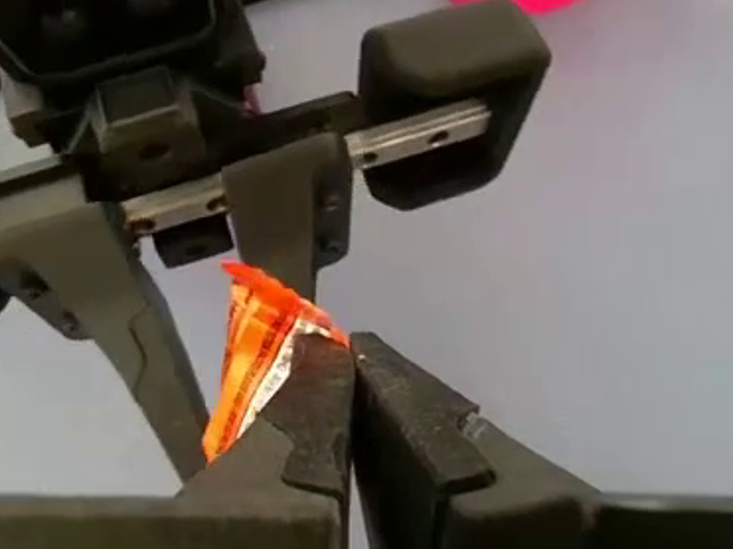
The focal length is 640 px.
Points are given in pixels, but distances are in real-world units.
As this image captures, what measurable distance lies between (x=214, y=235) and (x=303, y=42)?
12.64 inches

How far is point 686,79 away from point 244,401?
13.09 inches

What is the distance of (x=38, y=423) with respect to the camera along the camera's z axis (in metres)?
0.300

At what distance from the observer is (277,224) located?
14.0 centimetres

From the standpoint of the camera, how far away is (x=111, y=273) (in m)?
0.133

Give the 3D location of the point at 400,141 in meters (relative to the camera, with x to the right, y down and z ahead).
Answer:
(0.008, -0.034, 0.163)

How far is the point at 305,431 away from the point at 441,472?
0.016 m

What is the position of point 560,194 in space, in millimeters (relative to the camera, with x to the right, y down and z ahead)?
(94, -39, 327)

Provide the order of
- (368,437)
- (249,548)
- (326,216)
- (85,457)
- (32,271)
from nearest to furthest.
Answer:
(249,548), (368,437), (32,271), (326,216), (85,457)

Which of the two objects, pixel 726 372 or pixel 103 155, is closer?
pixel 103 155

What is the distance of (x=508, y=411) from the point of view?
0.876ft

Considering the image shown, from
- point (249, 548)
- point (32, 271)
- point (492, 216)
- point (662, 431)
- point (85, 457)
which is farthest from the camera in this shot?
point (492, 216)

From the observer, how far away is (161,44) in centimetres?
13.4

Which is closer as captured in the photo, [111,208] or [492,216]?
[111,208]

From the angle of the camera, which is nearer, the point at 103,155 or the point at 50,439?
the point at 103,155

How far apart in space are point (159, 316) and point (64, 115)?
0.050m

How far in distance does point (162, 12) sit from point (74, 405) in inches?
9.37

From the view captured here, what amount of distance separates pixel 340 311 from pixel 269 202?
0.175m

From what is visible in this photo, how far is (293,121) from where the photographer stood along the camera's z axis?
0.153 m

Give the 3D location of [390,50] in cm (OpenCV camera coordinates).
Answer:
(0.5, -5.0, 14.3)

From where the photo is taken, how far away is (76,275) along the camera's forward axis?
0.131 meters

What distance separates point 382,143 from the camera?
0.528ft

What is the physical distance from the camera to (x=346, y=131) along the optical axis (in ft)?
0.521
